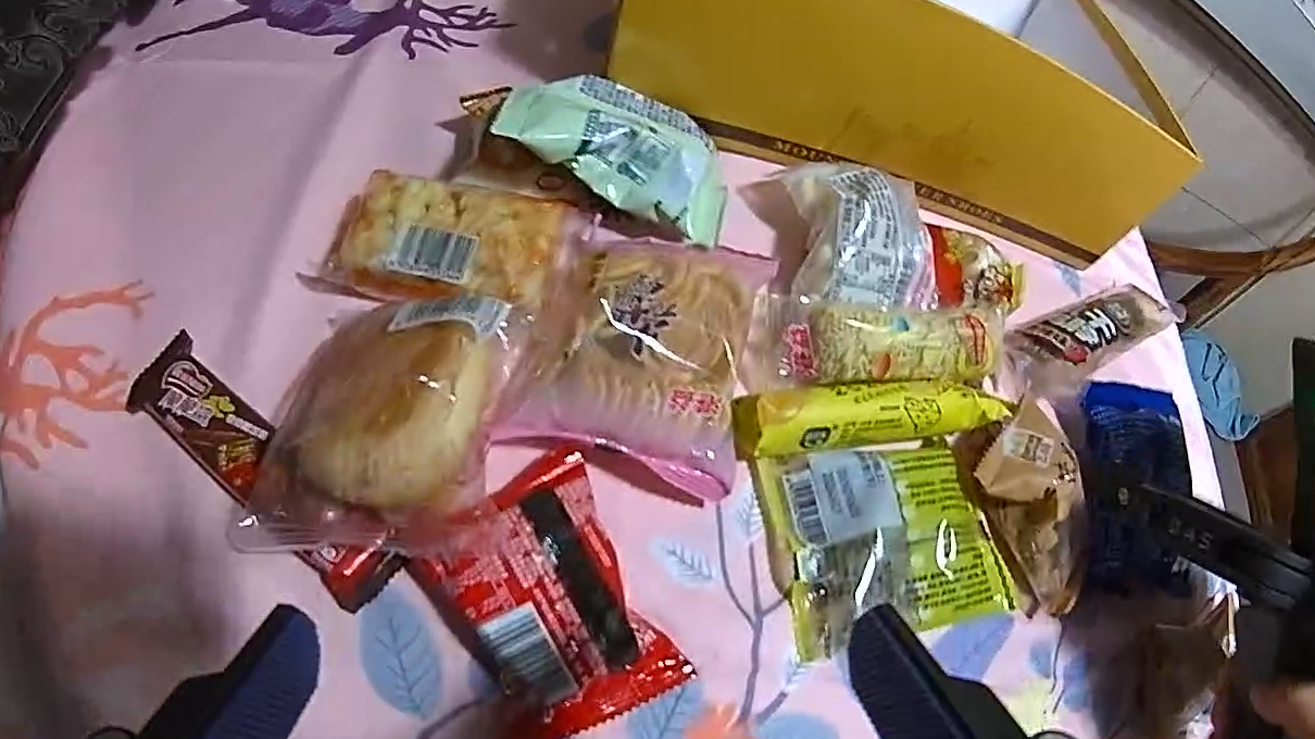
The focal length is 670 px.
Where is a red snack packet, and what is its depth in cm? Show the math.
Location: (536, 580)
Opposite edges: (495, 513), (605, 721)
Apparent size = √((605 − 495)² + (721 − 513)²) = 235 px
Physical size ≈ 7.2 cm
Distance from the camera = focal length × physical size ÷ apparent size = 670 × 7.2 ÷ 235 = 20.5 cm
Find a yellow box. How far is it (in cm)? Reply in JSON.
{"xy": [813, 7], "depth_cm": 22.6}
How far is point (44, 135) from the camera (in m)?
0.239
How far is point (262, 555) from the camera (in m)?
0.205
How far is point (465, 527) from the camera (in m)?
0.199
